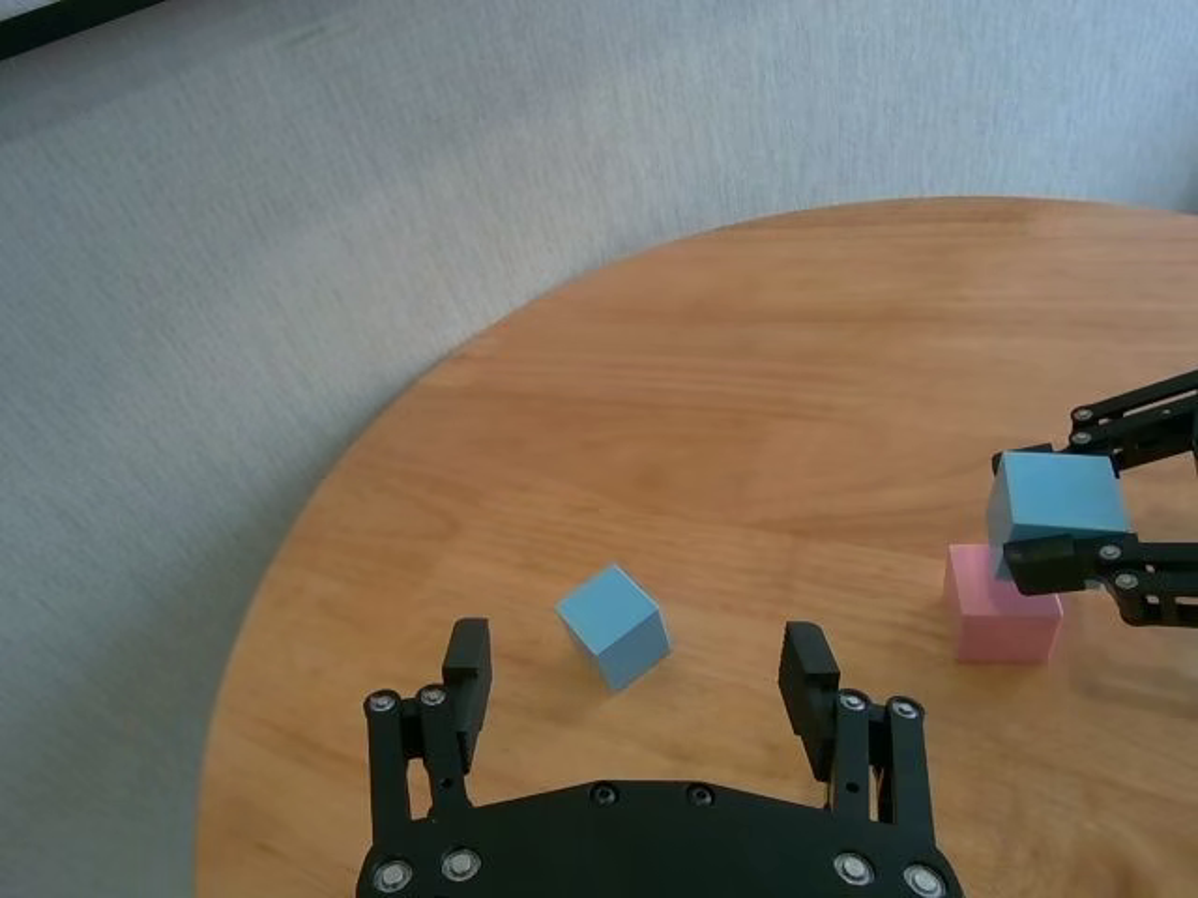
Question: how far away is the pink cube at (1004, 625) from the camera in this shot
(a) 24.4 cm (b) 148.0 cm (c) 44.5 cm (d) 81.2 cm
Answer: a

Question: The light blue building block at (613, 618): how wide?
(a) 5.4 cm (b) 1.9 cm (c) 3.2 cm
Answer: c

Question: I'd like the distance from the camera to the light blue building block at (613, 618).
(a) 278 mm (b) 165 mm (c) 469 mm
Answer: a

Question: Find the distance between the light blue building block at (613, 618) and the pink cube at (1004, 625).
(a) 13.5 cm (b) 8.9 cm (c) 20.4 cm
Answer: a

